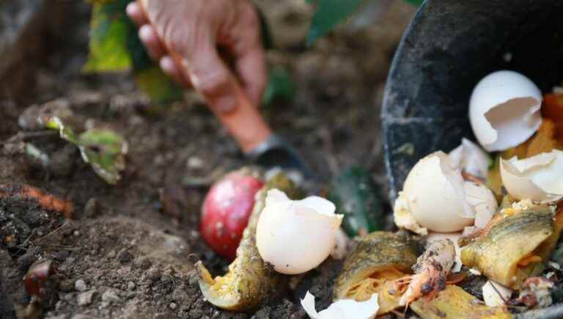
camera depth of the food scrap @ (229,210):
52 centimeters
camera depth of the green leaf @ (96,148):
54 centimeters
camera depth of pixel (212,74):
56 centimeters
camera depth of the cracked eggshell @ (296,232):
45 centimeters
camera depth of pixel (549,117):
51 centimeters
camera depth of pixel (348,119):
67 centimeters
